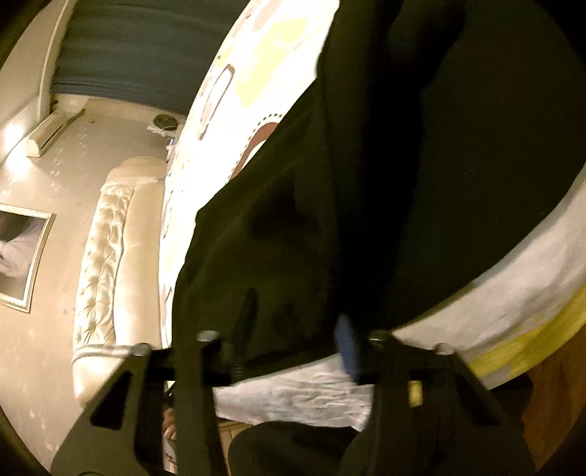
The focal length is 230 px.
the tufted cream headboard near (106, 264) to the spot at pixel (463, 299) dist	59.3 inches
depth of the spot at pixel (291, 86)	8.2 inches
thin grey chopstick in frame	No
the spot at pixel (403, 240) ↔ the spot at pixel (112, 146) distance	113.0 inches
